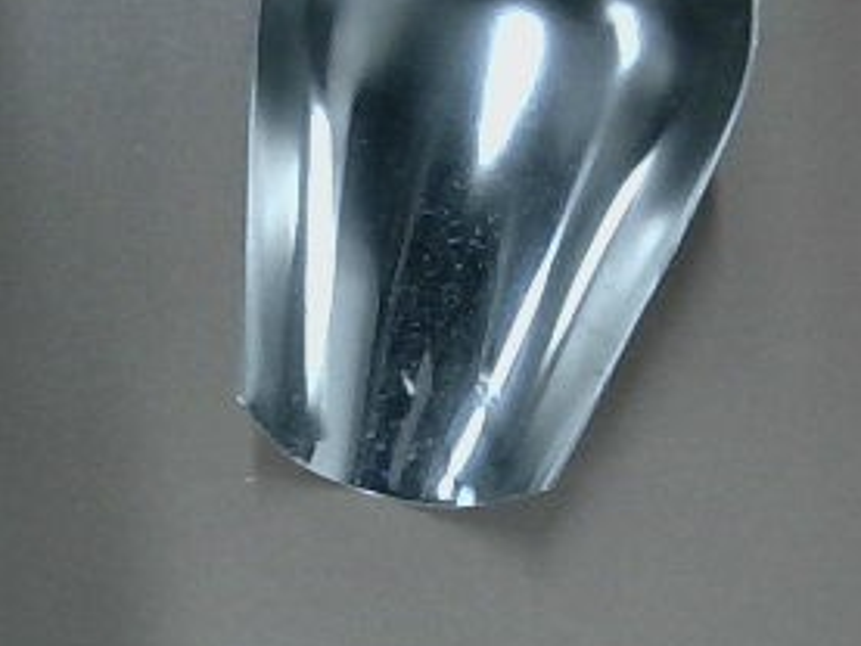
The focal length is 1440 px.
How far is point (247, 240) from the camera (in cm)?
31.8
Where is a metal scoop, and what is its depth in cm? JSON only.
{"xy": [508, 45], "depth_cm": 29.2}
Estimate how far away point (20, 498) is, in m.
0.32
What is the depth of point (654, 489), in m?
0.32
